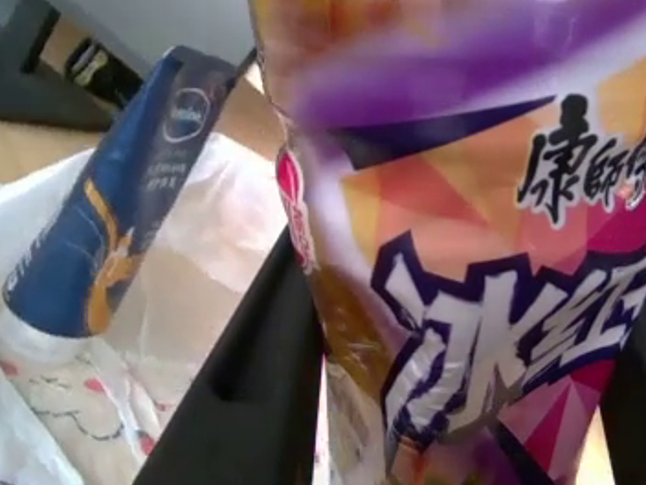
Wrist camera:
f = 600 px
point (15, 377) z-depth ... 33.8 cm
Euclidean the tube located at (127, 206)–the bottle located at (485, 225) ... 28.1 cm
depth at the bottle located at (485, 225) ... 6.6 cm
the tube located at (127, 206) distance from lens ... 32.2 cm
